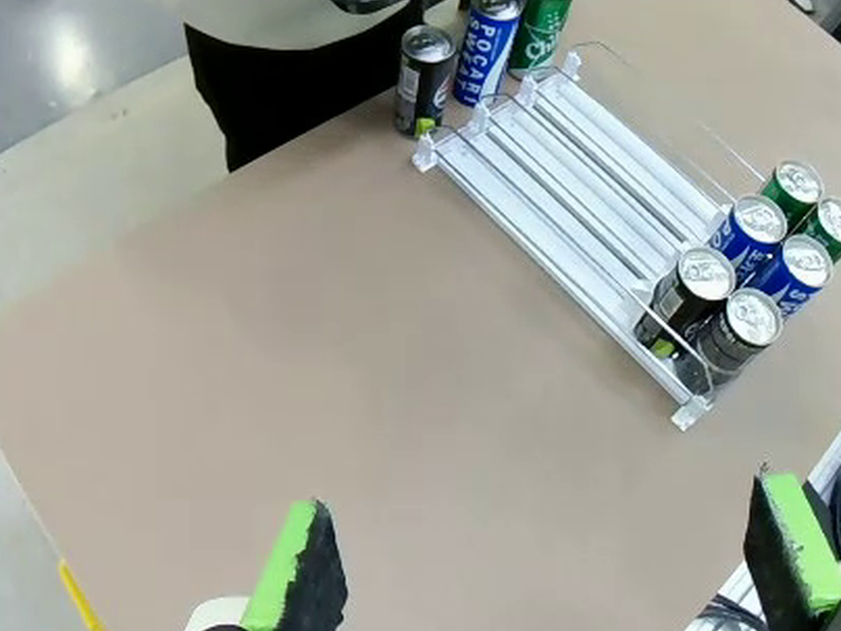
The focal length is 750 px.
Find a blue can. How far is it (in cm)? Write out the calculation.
Position in the image: (750, 234)
Edges: (725, 214), (769, 255)
Size in the image = √((769 - 725)² + (255 - 214)²) = 60 px
Actual size ≈ 5.3 cm
Distance from the camera = focal length × actual size / size in the image = 750 × 5.3 / 60 = 66.2 cm
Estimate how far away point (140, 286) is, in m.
0.635
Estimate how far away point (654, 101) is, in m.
0.882
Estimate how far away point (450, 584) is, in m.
0.564
